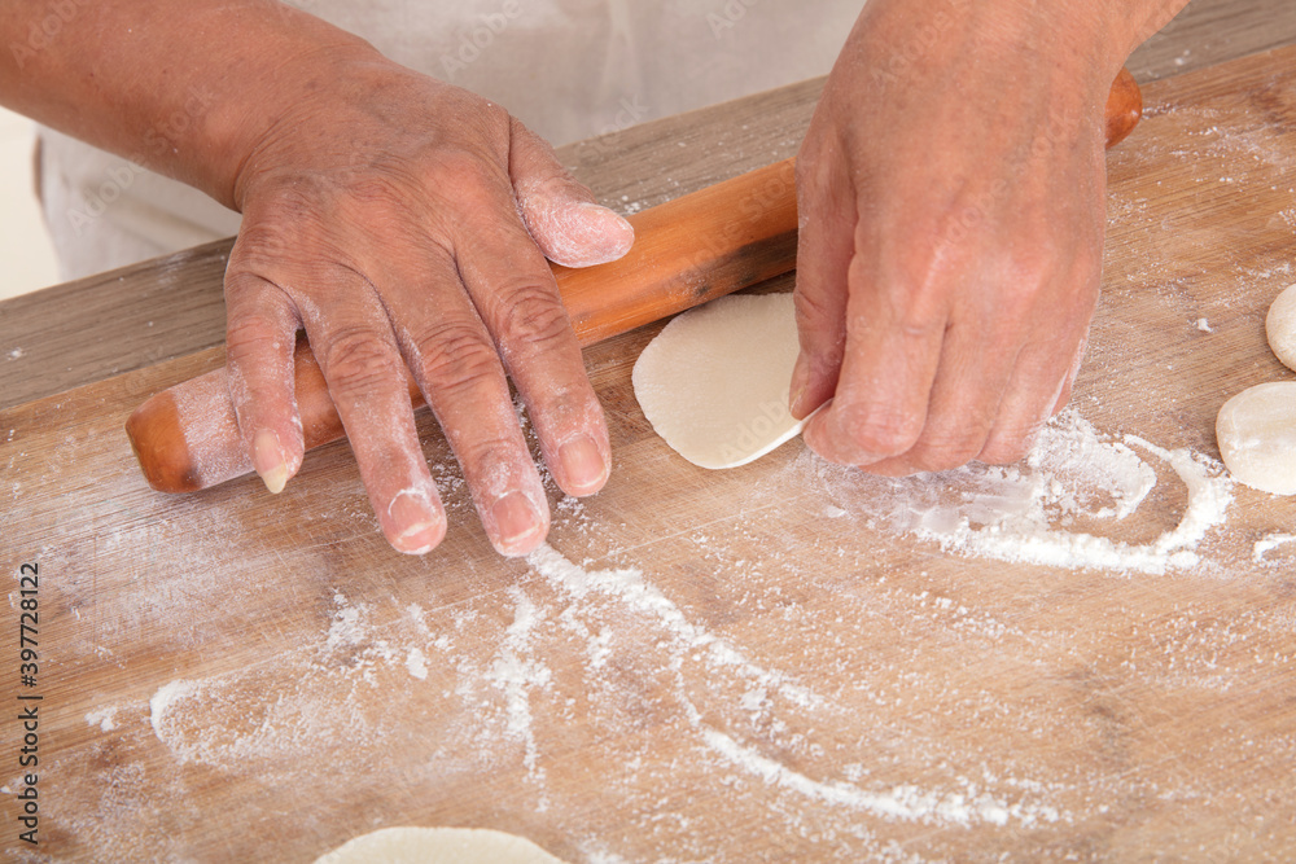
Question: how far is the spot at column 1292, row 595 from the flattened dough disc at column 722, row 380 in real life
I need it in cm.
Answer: 17.3

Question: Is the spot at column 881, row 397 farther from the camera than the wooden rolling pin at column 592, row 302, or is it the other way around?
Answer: wooden rolling pin at column 592, row 302

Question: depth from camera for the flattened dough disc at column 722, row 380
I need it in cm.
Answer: 40.0

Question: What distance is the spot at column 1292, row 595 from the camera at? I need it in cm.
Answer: 33.9

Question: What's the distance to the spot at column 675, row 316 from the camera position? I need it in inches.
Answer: 16.6

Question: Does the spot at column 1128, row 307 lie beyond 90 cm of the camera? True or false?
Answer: False.

